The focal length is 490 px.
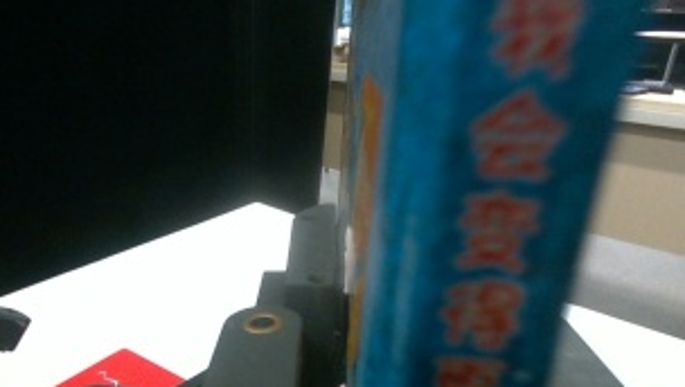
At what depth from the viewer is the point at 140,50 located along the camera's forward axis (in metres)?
1.257

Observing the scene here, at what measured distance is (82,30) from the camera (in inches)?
43.83

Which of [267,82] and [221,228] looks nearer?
[221,228]

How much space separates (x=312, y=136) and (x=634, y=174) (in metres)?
0.942

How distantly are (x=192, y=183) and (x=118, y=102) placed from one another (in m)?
0.353

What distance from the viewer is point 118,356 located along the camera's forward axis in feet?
0.959

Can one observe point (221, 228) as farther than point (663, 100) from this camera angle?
No

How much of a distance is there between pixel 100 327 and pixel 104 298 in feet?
0.144

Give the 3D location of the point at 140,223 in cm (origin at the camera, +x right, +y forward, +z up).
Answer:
(-57.4, 136.5, -8.7)

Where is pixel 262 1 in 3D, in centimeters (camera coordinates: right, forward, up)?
(-23.6, 144.8, 56.5)

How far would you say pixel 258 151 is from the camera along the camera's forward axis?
159.4 cm

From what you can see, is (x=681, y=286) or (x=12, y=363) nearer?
(x=12, y=363)

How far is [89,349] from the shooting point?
34.7cm

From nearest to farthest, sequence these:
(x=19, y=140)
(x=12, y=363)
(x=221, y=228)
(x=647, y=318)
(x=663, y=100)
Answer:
(x=12, y=363) → (x=221, y=228) → (x=19, y=140) → (x=663, y=100) → (x=647, y=318)

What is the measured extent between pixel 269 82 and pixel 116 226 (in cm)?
62.5

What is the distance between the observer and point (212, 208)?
5.245ft

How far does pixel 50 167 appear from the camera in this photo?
110.6cm

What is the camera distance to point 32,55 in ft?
3.374

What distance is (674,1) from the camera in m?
1.581

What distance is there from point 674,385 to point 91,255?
126.5cm

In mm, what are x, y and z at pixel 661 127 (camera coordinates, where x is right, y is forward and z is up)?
(862, 1363, 179)

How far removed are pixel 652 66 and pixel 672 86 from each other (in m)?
0.175

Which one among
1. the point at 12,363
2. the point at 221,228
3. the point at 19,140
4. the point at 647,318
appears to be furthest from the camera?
the point at 647,318
